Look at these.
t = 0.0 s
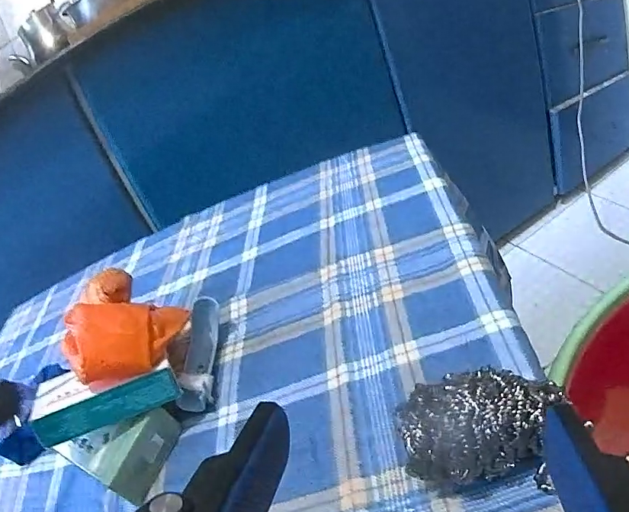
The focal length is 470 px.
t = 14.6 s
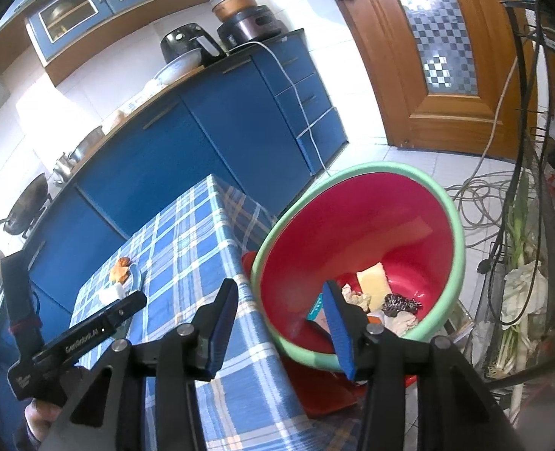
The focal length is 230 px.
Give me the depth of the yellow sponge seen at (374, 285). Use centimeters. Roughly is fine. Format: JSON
{"value_cm": 41}

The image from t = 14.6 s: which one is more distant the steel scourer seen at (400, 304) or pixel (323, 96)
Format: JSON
{"value": "pixel (323, 96)"}

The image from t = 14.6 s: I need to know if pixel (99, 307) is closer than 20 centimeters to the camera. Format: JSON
{"value": false}

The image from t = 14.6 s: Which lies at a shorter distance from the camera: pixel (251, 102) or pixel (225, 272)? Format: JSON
{"value": "pixel (225, 272)"}

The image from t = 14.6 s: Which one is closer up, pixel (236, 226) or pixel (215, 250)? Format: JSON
{"value": "pixel (215, 250)"}

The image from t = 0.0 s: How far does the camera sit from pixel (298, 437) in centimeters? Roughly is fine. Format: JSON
{"value_cm": 22}

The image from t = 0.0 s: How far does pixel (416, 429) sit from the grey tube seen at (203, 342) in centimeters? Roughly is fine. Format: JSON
{"value_cm": 17}

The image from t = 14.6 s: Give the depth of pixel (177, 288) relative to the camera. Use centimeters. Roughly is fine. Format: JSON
{"value_cm": 27}

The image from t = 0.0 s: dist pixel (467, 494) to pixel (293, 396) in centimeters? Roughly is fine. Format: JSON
{"value_cm": 11}

